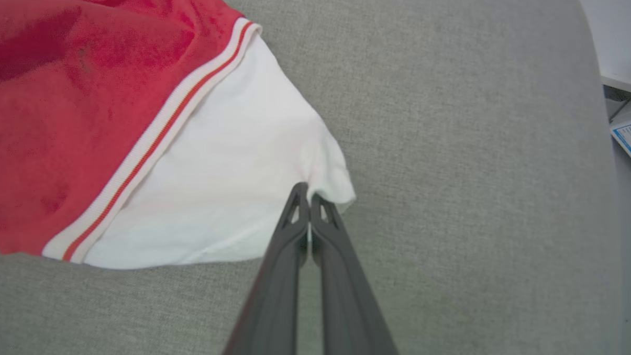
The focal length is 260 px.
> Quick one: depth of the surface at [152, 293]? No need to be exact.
I'd say 13 centimeters.
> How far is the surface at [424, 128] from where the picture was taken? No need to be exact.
Approximately 17 centimeters.
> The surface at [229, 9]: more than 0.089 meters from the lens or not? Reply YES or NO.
YES
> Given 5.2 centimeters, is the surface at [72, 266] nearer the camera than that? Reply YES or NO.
NO
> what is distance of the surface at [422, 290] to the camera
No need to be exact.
Depth: 15 centimeters.
